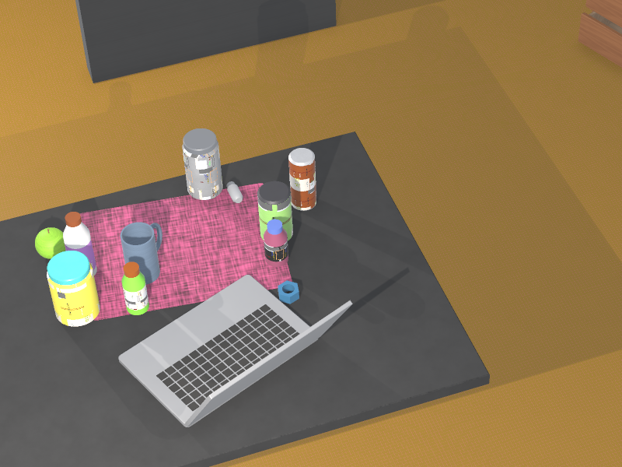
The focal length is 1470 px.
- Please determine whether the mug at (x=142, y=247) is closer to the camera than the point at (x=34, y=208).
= yep
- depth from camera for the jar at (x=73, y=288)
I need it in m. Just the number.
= 2.75
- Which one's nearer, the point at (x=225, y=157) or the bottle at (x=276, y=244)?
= bottle at (x=276, y=244)
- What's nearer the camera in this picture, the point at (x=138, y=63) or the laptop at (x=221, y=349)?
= laptop at (x=221, y=349)
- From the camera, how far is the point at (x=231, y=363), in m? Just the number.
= 2.74
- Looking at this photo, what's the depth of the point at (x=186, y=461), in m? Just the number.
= 2.60
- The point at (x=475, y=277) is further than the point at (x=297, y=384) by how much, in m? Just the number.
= 1.06
